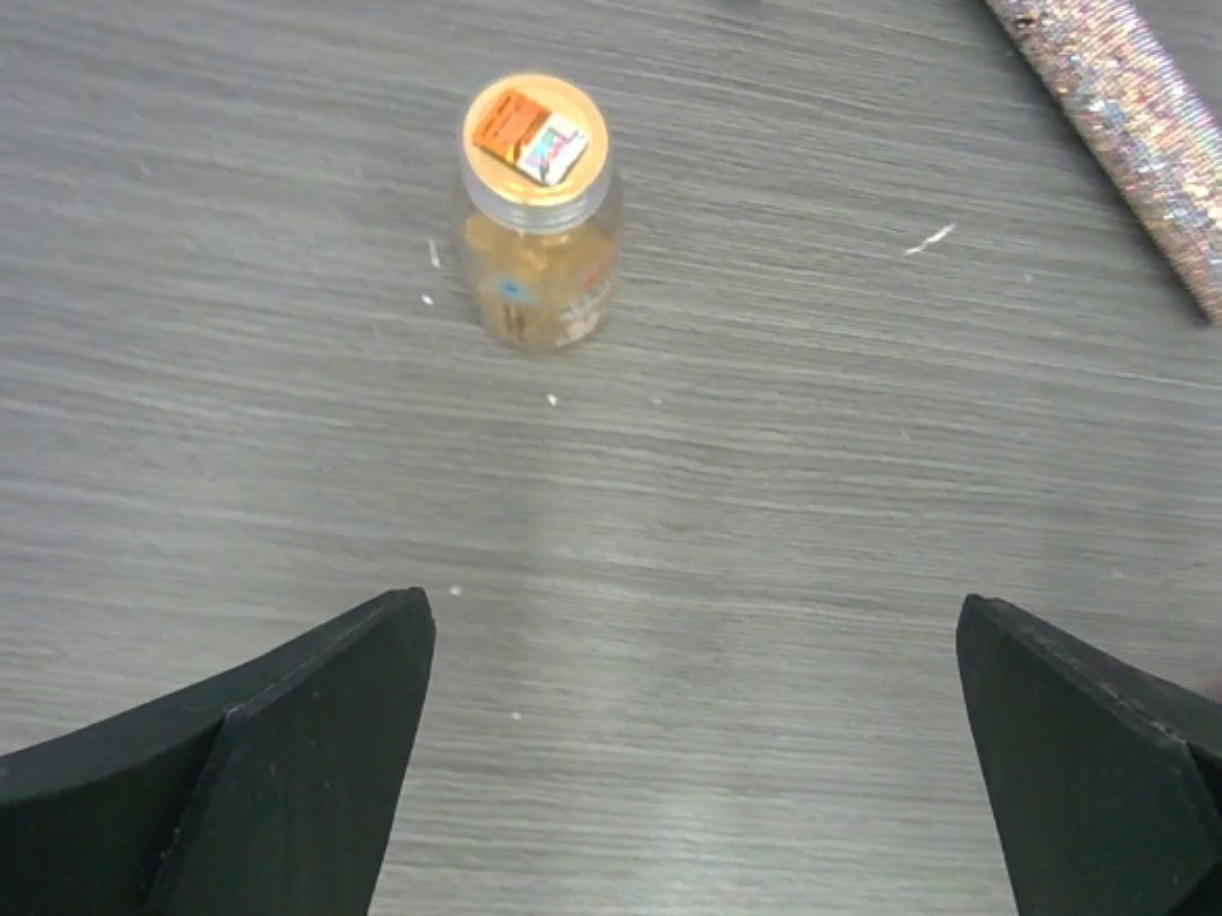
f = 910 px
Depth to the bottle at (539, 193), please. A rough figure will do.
Looks like 9 inches.
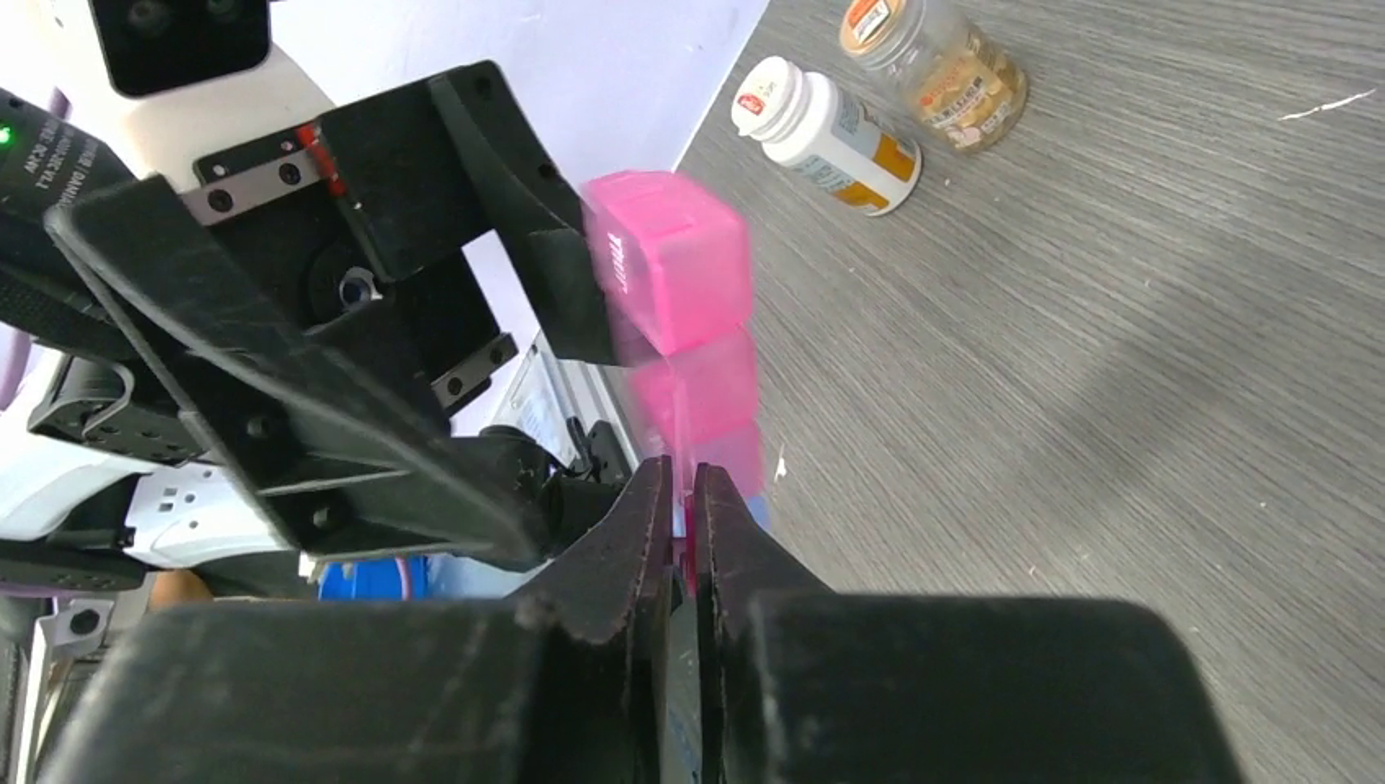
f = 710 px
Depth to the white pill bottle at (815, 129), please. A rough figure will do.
Looks like 14 inches.
